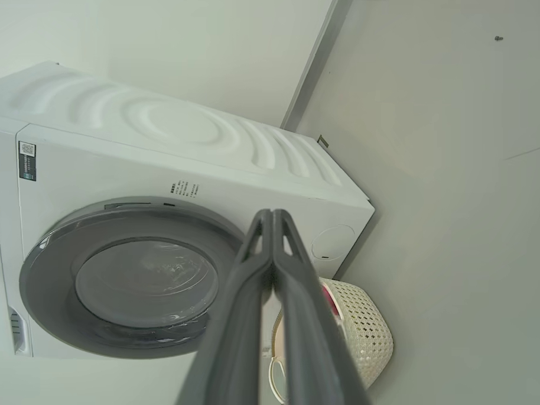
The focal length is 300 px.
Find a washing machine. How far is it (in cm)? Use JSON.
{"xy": [109, 181], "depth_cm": 46.0}
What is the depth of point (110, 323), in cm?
65.7
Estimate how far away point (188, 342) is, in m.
0.701
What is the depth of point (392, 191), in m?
0.641
